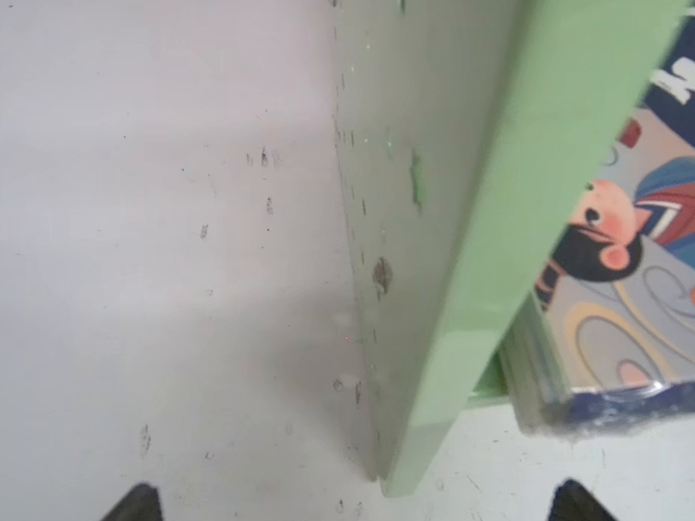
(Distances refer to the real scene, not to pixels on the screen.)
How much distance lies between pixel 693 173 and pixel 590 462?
0.156 m

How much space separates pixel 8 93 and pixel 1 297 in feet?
0.529

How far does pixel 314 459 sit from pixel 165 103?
0.805 feet

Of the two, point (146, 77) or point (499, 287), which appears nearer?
point (499, 287)

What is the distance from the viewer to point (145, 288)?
270 millimetres

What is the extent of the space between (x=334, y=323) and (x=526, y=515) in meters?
0.116

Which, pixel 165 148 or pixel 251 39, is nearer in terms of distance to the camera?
pixel 165 148

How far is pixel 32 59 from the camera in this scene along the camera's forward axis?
36.5 centimetres

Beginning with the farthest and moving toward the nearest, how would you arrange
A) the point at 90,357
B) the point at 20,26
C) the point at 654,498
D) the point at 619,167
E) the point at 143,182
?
the point at 20,26, the point at 143,182, the point at 90,357, the point at 654,498, the point at 619,167

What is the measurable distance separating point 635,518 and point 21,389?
283 mm

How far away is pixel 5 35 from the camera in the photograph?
1.244 feet

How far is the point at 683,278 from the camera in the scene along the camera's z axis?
10.0 centimetres

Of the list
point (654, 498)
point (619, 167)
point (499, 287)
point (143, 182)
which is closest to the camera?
point (499, 287)

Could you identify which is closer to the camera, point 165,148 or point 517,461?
point 517,461

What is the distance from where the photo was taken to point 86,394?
0.243 metres

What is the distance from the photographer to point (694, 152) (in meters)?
0.117

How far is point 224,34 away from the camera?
0.379 meters

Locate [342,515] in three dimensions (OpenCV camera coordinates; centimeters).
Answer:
(-0.2, 9.9, 21.7)

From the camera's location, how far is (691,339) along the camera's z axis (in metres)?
0.094

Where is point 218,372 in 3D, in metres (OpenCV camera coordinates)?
(-0.063, 0.050, 0.247)

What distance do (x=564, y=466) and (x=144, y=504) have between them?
195mm

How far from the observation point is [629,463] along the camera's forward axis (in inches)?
8.93

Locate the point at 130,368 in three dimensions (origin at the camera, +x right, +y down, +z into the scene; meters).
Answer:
(-0.106, 0.048, 0.249)
